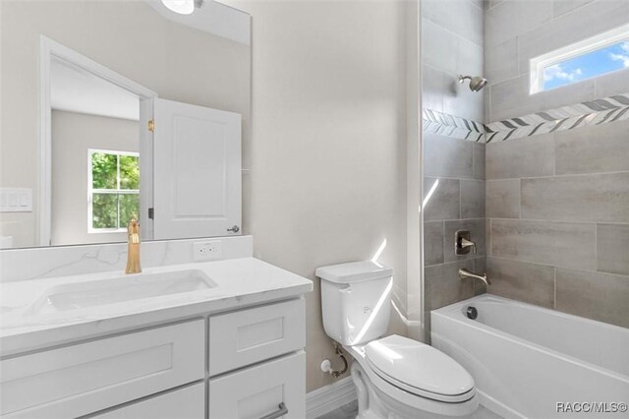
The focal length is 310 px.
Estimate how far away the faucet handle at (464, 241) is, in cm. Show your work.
Edges: (465, 230), (465, 254)
Actual span ≈ 17.1 cm
Span in pixels = 254 − 230 = 24 px
Distance = focal length × actual span / span in pixels = 310 × 17.1 / 24 = 220.9 cm
